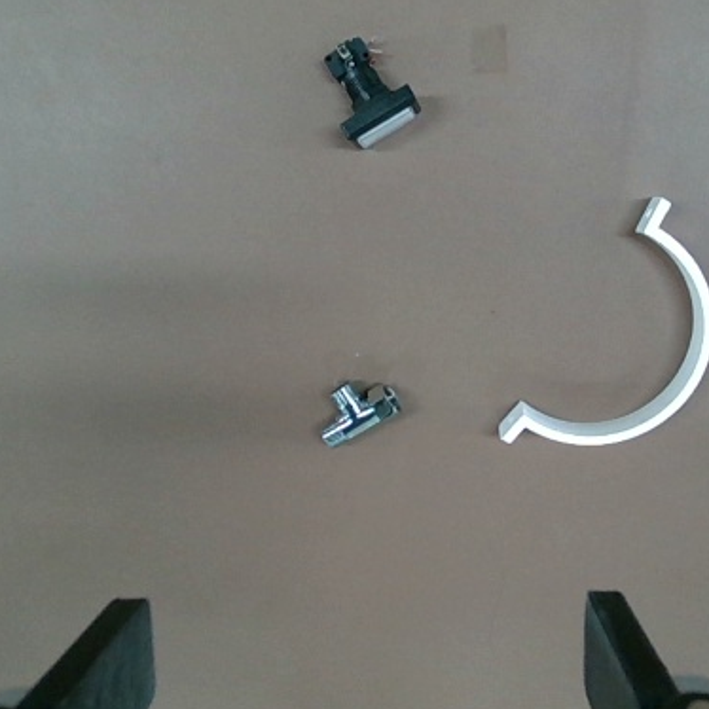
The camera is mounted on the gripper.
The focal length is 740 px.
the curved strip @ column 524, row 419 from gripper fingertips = 36cm
